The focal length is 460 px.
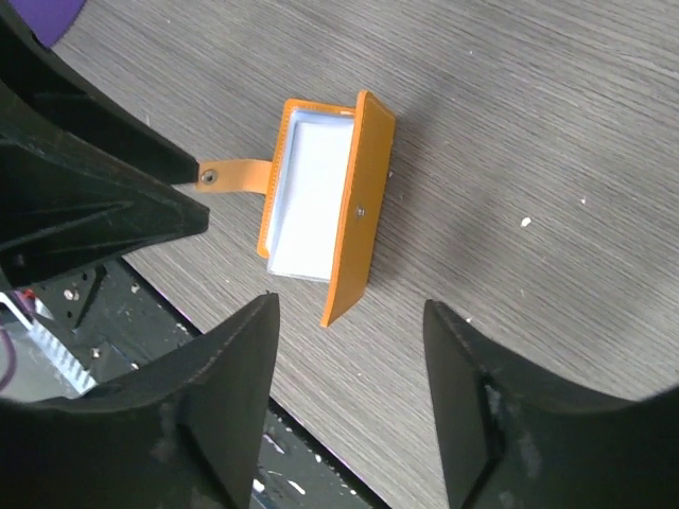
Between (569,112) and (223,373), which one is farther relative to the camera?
(569,112)

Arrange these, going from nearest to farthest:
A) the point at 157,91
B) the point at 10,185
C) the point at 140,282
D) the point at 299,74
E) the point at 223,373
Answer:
the point at 223,373 < the point at 10,185 < the point at 299,74 < the point at 157,91 < the point at 140,282

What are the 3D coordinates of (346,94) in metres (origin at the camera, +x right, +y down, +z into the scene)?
(0.004, -0.097, 0.278)

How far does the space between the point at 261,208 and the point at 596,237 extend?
0.203m

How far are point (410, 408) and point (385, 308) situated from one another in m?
0.062

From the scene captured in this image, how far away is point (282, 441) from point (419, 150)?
215 millimetres

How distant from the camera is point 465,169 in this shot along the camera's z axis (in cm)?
25.0

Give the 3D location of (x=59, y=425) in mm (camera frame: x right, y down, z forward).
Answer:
(-27, 17, 46)

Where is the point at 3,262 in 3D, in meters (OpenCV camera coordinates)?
(-0.119, 0.003, 0.166)

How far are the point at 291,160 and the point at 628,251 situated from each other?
185 millimetres

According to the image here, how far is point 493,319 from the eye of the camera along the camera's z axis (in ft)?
0.815

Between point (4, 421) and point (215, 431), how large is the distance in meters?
0.051

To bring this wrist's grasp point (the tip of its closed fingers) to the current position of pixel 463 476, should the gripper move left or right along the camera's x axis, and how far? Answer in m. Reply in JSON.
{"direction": "right", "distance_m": 0.024}

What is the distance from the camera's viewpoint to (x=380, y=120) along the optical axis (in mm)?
242

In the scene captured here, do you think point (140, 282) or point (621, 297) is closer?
point (621, 297)

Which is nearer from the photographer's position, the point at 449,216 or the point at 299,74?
the point at 449,216

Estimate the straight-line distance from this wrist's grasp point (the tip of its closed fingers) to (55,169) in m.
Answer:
0.110

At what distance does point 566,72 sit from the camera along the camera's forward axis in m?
0.225

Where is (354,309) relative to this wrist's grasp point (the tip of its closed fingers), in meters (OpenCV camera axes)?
(0.007, 0.017, 0.136)

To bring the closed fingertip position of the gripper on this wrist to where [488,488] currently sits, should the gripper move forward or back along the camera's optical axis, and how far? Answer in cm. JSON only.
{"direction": "back", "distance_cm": 7.3}

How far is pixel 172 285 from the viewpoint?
0.353 m

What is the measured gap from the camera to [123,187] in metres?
0.176

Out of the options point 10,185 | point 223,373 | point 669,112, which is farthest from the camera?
point 669,112

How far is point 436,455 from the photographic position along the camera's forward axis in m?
0.269

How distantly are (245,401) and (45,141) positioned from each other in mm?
105

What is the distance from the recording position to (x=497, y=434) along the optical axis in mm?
72

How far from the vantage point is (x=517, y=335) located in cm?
24.3
